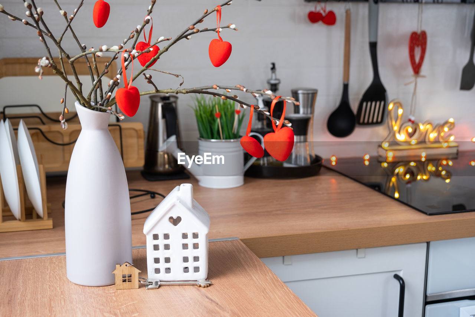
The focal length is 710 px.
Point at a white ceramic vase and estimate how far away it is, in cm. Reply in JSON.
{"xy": [96, 204], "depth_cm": 104.6}
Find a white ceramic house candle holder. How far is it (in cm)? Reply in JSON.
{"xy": [177, 240], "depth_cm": 107.2}
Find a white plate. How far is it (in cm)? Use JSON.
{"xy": [29, 167], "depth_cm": 125.8}
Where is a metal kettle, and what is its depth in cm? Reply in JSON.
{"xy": [161, 133], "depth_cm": 164.5}
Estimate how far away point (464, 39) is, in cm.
197.0
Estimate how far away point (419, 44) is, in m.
1.887
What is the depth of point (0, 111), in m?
1.573
